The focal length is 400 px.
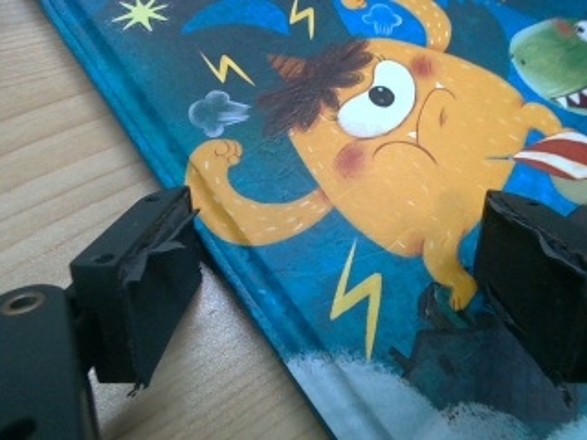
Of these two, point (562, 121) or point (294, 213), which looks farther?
point (562, 121)

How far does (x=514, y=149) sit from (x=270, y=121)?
7.9 centimetres

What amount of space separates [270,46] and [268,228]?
6.7 cm

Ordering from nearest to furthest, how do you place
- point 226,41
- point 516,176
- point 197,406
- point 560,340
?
point 560,340
point 197,406
point 516,176
point 226,41

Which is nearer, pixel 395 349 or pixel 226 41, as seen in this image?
pixel 395 349

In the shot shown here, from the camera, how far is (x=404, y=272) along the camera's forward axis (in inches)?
4.08

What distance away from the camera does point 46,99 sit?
0.121 m

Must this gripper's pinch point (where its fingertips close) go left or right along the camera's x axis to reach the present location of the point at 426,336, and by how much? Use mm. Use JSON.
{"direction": "right", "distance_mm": 18}

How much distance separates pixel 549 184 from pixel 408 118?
1.81 inches

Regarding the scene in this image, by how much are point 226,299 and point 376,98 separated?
0.080 meters

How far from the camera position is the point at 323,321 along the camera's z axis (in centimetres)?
9.6

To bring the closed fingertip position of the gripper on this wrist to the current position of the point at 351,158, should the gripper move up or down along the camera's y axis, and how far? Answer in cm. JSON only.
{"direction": "up", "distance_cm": 2.0}

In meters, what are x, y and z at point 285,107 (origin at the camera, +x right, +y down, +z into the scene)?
(-0.002, -0.035, 0.123)

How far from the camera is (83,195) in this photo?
109mm

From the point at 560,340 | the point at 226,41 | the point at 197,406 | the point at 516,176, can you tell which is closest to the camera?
the point at 560,340

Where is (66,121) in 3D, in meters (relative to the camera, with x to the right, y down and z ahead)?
(-0.066, -0.029, 0.119)

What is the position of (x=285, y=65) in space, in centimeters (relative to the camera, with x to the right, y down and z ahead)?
(-0.3, -5.1, 13.1)

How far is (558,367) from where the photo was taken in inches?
2.59

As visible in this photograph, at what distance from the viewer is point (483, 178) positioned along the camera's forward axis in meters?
0.111

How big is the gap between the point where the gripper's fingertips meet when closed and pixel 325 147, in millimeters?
25

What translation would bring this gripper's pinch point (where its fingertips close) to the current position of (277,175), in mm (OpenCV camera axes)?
(-19, -15, 1)

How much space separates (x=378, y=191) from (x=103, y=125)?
83 mm

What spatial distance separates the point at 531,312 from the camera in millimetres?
72

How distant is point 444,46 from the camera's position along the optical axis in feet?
0.470

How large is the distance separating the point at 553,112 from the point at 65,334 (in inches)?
6.10

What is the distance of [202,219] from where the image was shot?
98 mm
